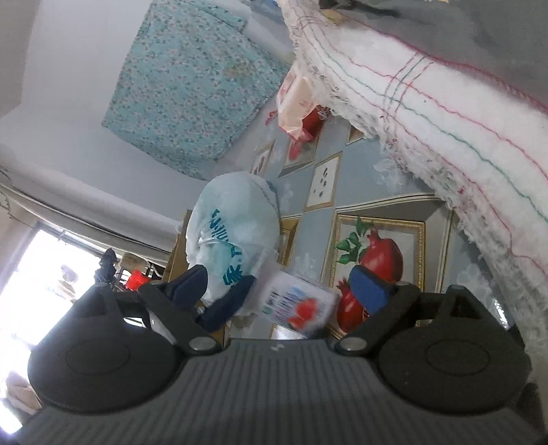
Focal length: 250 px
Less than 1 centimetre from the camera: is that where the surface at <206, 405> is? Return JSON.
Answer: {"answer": false}
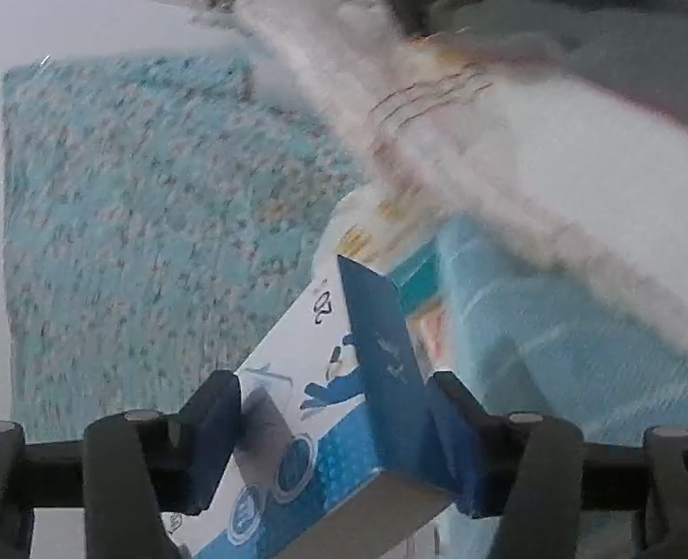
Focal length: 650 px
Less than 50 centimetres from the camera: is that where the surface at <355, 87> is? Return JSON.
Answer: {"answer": true}
